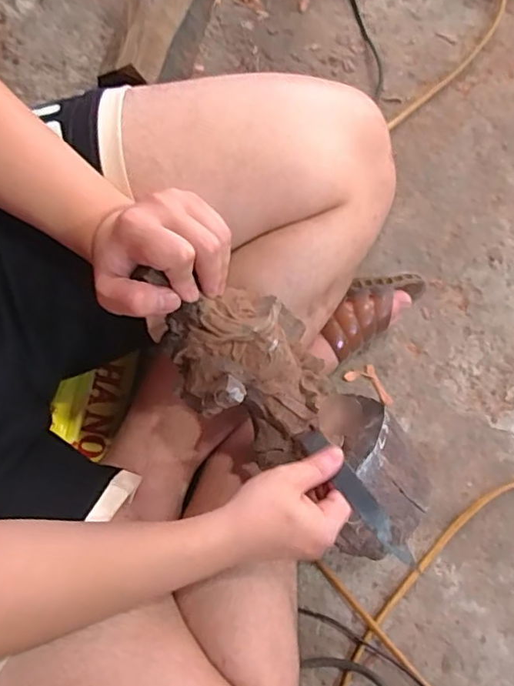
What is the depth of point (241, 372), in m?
0.408
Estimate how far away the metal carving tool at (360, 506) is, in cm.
43.3
